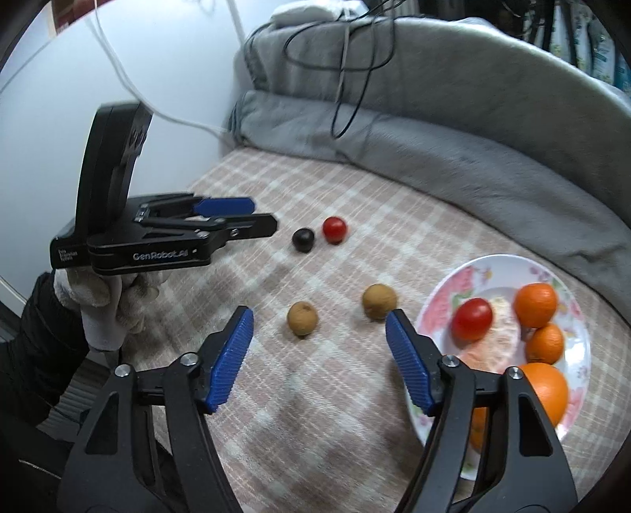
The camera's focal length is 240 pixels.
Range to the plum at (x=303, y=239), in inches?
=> 9.4 in
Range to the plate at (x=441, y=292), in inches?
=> 6.4 in
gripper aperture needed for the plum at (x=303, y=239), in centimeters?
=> 2.4 cm
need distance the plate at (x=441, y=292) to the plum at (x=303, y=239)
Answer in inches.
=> 5.4 in
